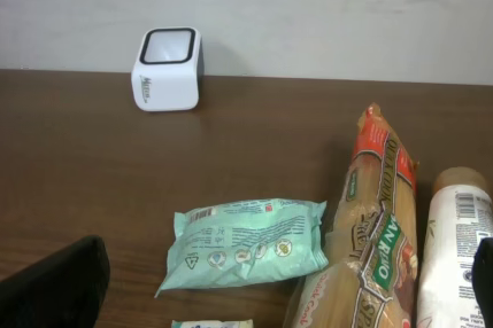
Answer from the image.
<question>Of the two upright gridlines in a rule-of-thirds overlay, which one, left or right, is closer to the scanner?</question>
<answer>left</answer>
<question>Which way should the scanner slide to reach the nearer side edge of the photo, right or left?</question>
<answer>left</answer>
